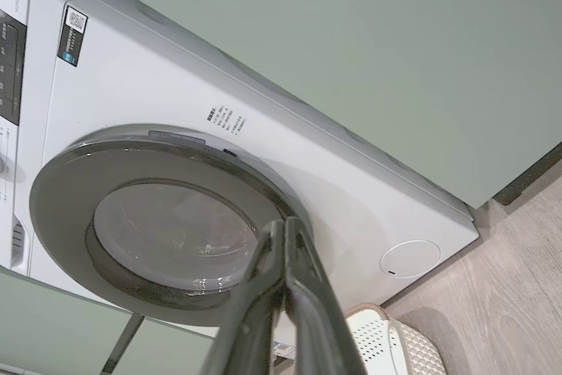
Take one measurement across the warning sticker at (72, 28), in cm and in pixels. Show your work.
True span: about 6.3 cm
Edge pixels: (66, 61), (77, 10)
Span in pixels = sqrt((77 - 66)^2 + (61 - 10)^2) = 52 px
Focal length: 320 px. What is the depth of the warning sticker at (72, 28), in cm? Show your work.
Distance = focal length * true span / span in pixels = 320 * 6.3 / 52 = 38.8 cm
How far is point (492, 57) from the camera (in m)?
0.387
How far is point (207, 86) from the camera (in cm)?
40.0
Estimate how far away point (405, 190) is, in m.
0.512
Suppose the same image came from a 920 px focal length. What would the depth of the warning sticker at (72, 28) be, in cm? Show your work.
Distance = focal length * true span / span in pixels = 920 * 6.3 / 52 = 111.5 cm
